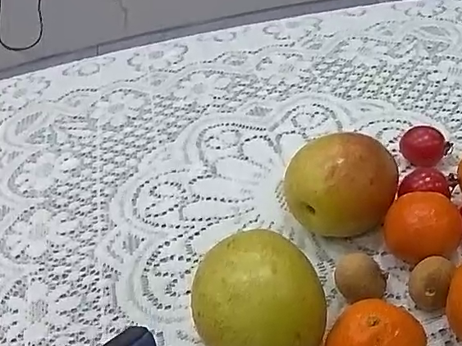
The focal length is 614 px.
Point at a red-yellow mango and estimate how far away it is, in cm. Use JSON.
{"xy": [340, 183], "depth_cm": 33.8}
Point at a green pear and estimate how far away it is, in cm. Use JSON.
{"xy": [257, 301], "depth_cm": 26.9}
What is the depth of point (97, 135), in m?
0.480
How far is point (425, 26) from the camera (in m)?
0.602
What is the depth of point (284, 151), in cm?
44.3
